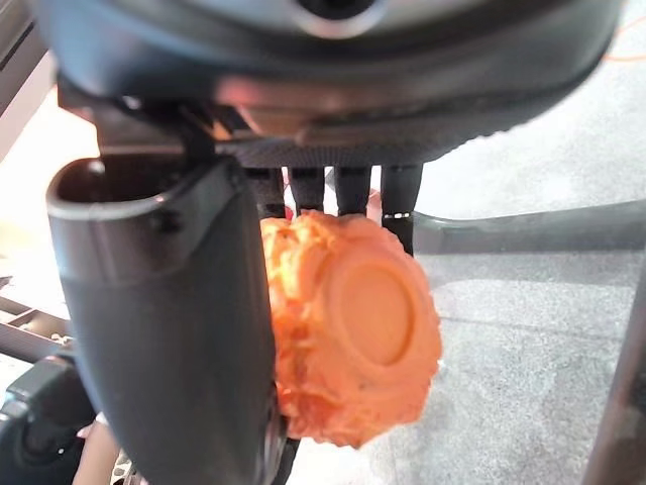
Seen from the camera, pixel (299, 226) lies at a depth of 11.3cm.
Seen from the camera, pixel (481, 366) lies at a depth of 52.6cm.
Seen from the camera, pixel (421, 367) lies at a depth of 11.3cm.
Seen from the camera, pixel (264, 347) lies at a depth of 7.2cm.
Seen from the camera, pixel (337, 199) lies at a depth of 12.5cm.
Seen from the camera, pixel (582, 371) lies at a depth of 40.8cm.
